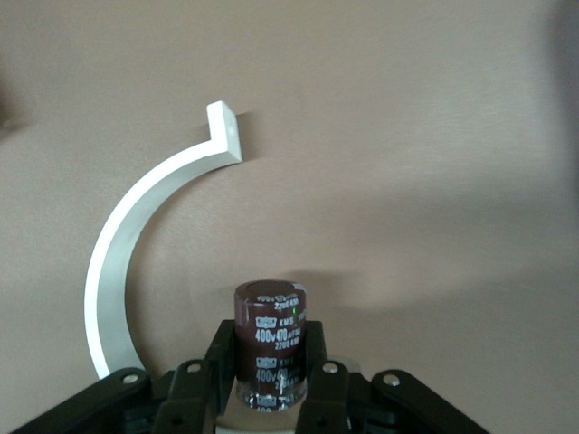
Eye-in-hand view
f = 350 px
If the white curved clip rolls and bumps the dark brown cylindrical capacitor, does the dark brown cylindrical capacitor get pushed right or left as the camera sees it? Right
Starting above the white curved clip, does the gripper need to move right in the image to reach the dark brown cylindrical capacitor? Yes
